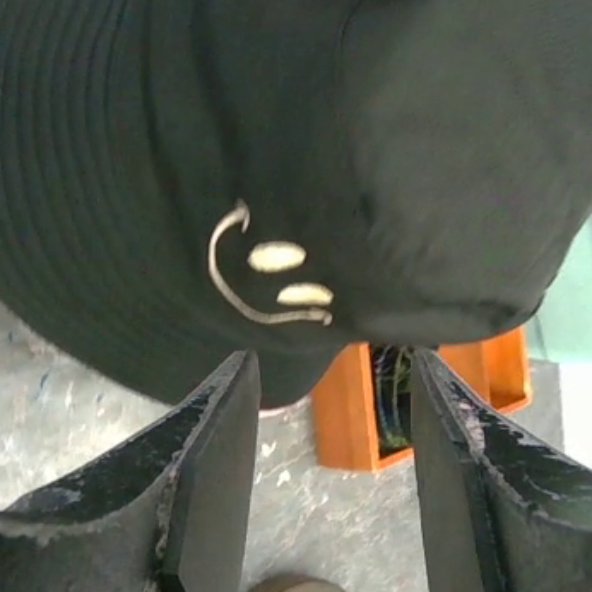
**Question:** Tallying items from right to left across the image, does the hat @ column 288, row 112 get tallied before the black brim?
**Answer:** yes

**Question:** To get the hat sliding toward the black brim, which side of it do I hit, left or right, camera view?
**Answer:** right

**Question:** Picture a shutter sliding up over the image from the bottom. Which gets covered first: the hat or the black brim?
**Answer:** the black brim

